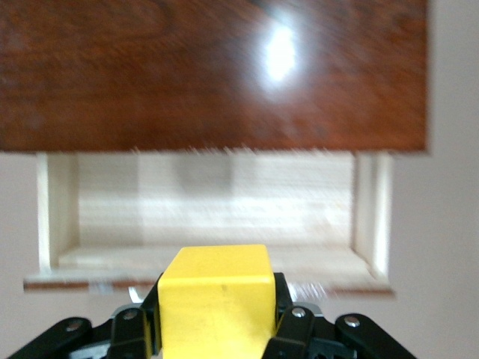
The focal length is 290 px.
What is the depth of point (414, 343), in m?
0.330
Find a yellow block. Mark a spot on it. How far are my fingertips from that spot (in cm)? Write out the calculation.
Where the fingertips would meet: at (222, 286), depth ≈ 16.4 cm
Yellow block: at (217, 293), depth ≈ 12.1 cm
Ahead = object depth - fingertip depth = 12.1 - 16.4 = -4.3 cm
Right of the fingertips ≈ 0.1 cm
Down from the fingertips ≈ -1.2 cm
Straight-line distance = √(ahead² + right² + down²) = √((-4.3)² + 0.1² + (-1.2)²) = 4.5 cm
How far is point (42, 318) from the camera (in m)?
0.329
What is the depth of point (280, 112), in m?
0.223
